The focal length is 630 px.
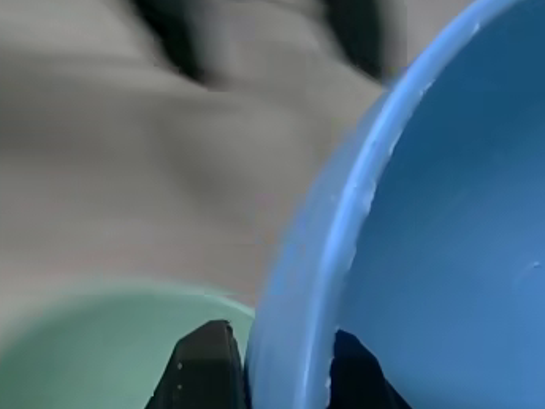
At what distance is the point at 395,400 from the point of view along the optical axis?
72mm

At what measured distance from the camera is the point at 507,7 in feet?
0.243

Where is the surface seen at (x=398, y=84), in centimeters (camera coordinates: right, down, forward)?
(1.3, -1.2, 6.8)

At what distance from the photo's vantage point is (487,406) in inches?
5.13

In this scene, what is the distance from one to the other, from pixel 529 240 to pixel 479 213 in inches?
0.63

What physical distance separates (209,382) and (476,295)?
7.6cm

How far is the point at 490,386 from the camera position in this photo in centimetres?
13.1

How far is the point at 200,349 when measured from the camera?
76mm

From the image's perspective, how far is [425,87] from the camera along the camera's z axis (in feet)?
0.225

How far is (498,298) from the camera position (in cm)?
13.1

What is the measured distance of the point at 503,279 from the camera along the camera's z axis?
131 millimetres

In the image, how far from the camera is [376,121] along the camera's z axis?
0.067 metres

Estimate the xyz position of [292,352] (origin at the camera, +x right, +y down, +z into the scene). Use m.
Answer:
(0.002, 0.015, 0.063)

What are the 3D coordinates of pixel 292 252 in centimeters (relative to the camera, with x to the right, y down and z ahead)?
(0.2, 0.6, 7.5)

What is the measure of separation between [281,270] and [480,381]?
2.87 inches
